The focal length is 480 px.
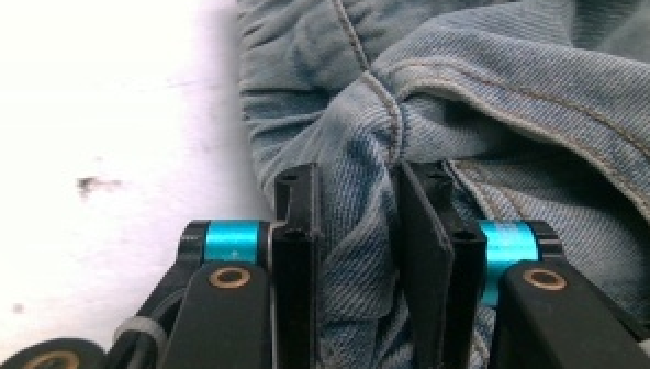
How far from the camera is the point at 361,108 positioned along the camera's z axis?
0.111 meters

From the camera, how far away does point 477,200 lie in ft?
0.347

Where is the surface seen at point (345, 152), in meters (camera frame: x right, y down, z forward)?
(0.005, -0.007, 0.108)

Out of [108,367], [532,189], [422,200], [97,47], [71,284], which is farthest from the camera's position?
[97,47]

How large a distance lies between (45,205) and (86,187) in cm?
1.3

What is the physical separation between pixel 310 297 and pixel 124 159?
110 millimetres

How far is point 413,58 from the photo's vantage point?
11.9 cm

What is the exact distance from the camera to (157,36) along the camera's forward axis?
20.8 centimetres

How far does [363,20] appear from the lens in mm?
155

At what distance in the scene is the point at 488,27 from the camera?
12.4cm

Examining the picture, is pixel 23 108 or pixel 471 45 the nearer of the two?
pixel 471 45

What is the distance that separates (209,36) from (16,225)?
0.380 feet

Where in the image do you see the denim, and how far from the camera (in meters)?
[510,77], 0.110 meters

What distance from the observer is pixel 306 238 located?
0.257 feet

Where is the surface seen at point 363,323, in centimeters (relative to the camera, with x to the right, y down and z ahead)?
(0.8, 2.9, 10.0)

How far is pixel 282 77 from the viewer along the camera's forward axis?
0.173 meters

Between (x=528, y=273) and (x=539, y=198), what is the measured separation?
3.8 centimetres

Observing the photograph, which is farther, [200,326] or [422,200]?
[422,200]
